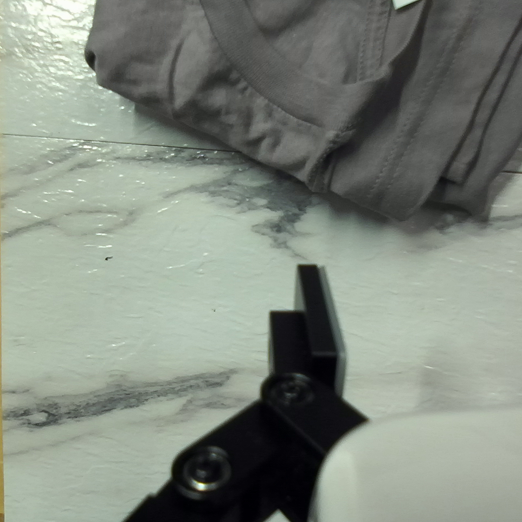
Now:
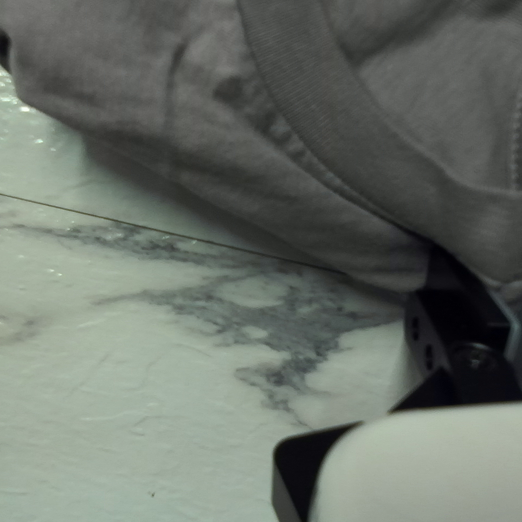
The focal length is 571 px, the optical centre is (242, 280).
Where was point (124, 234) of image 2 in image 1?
[175, 153]
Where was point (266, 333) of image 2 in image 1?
[266, 201]
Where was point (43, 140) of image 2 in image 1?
[124, 106]
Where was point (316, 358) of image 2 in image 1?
[299, 212]
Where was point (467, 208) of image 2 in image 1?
[346, 96]
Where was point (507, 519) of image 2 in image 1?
on the gripper
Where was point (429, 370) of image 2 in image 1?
on the gripper
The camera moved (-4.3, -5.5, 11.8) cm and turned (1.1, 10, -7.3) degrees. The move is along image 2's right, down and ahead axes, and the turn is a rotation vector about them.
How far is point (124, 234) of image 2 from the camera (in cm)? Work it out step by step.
In image 1: (175, 153)
Lens distortion: small
Without the rotation = (175, 153) rotated by (-1.1, -10, 7.3) degrees = (88, 146)
Parallax in y = 146 - 234 = -88 px
Pixels from centre = 146 - 280 = -134 px
Depth = (focal length × move down - pixels from centre × move ahead) / parallax = (571 × (-5.5) - (-134) × 11.8) / (-88) = (-3140.5 - (-1581.2)) / (-88) = -1559.3 / (-88) = 17.7 cm
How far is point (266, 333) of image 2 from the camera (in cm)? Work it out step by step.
In image 1: (266, 201)
Lens distortion: small
Without the rotation = (266, 201) rotated by (-1.1, -10, 7.3) degrees = (175, 209)
Parallax in y = 209 - 333 = -124 px
Pixels from centre = 209 - 280 = -71 px
Depth = (focal length × move down - pixels from centre × move ahead) / parallax = (571 × (-5.5) - (-71) × 11.8) / (-124) = (-3140.5 - (-837.8)) / (-124) = -2302.7 / (-124) = 18.6 cm
